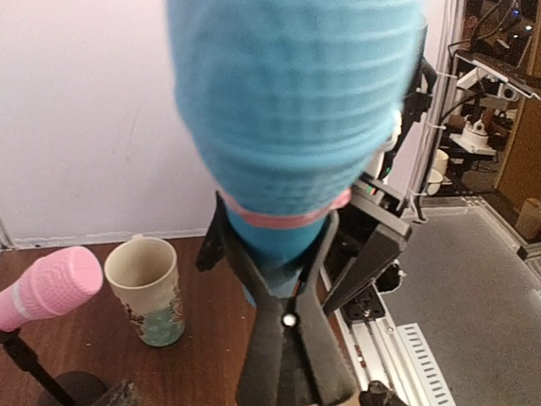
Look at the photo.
Would sliding the pink microphone near (x=26, y=296) rightward in the image start closing the horizontal gap to the clip near (x=284, y=345)?
Answer:
Yes.
After swapping the pink microphone near (x=26, y=296) with the clip near (x=284, y=345), is the clip near (x=284, y=345) on the left or right side of the pink microphone near (x=26, y=296), as seen by the camera?
Answer:
Left.
Which statement about distance from the camera is false: the clip near (x=284, y=345) is nearer or the pink microphone near (x=26, y=296) is nearer?
Answer:
The pink microphone is nearer.
